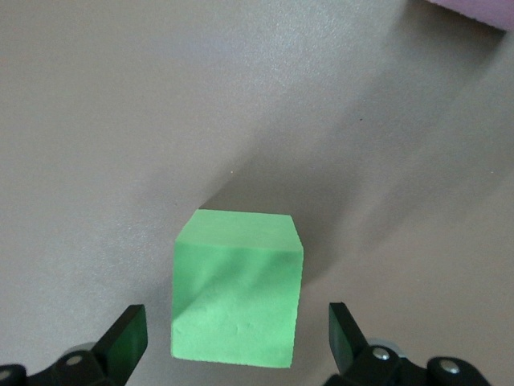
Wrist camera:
**Question:** Which direction, right or left as seen in the image, should the green block seen at (238, 260) be nudged to get it farther from the pink block seen at (493, 14)?
**Answer:** left

**Question:** If the items were listed from top to bottom as they appear in the image, would the pink block seen at (493, 14) come after the green block seen at (238, 260)?
**Answer:** no

**Question:** In the camera's view, should the gripper head right or left to get from the green block seen at (238, 260) to the pink block seen at (493, 14)?
**Answer:** right

